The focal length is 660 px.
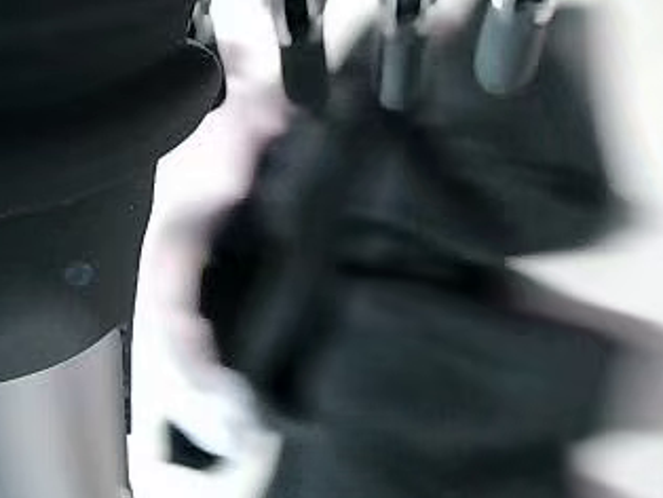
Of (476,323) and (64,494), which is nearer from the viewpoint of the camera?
(64,494)

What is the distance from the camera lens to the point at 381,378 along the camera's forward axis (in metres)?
0.264

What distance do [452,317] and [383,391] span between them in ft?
0.134

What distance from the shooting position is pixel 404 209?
26.8 centimetres

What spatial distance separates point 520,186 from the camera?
26.0 cm

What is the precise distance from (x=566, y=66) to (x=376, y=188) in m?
0.087

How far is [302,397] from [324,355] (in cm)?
2.2

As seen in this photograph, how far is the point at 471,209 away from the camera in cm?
26.2

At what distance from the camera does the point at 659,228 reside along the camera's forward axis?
0.242 meters

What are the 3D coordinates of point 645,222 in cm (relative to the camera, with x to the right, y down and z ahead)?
(11.2, -0.9, 24.4)

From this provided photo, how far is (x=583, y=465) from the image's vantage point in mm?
252

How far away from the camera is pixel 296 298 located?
0.282 m

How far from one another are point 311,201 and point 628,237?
0.123m

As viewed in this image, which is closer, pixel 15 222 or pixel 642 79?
pixel 15 222

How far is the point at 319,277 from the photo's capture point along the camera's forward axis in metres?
0.280

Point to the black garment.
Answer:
(400,364)

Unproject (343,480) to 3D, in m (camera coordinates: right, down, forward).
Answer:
(0.005, 0.097, 0.277)

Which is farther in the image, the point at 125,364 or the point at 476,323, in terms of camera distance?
the point at 476,323
